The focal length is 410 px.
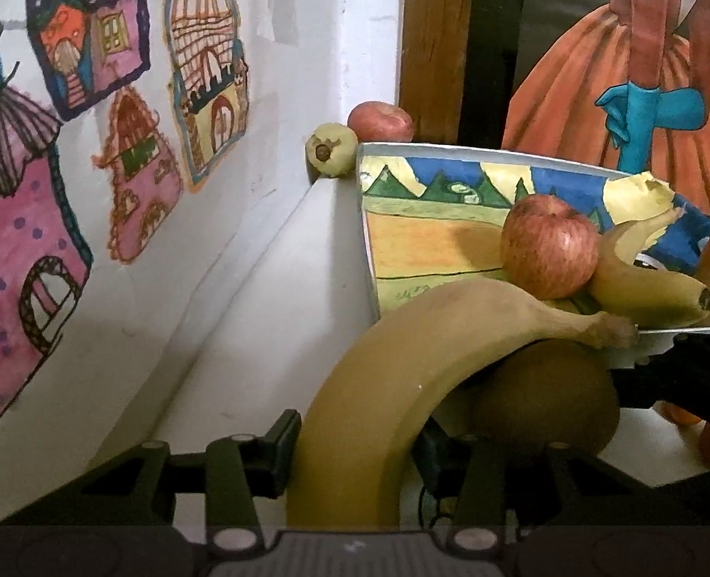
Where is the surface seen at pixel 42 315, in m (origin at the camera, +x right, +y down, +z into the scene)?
(-0.089, 0.006, 0.092)

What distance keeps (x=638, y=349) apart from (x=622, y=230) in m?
0.115

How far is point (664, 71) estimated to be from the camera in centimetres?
50.1

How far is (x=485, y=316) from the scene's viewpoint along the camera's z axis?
0.449ft

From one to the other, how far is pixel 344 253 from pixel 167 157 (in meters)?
0.156

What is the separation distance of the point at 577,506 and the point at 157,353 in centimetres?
15.2

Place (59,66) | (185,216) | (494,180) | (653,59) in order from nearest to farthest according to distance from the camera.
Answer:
1. (59,66)
2. (185,216)
3. (494,180)
4. (653,59)

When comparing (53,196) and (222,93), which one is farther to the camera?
(222,93)

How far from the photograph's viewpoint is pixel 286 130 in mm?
296

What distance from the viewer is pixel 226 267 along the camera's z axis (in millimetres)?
229

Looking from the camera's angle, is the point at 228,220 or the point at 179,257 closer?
the point at 179,257

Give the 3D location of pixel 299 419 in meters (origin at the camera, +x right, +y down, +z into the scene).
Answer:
(-0.019, 0.045, 0.135)

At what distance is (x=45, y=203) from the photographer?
0.088 m

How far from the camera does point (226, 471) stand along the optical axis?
8.2 cm

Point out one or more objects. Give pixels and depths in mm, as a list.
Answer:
- long yellow banana (380, 380): 122 mm
- red apple (380, 120): 399 mm
- painted tray (463, 151): 372 mm
- small greenish fruit (331, 149): 350 mm

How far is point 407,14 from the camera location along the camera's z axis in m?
0.385

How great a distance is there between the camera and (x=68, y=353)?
102mm

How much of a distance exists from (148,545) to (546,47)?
75.3 centimetres
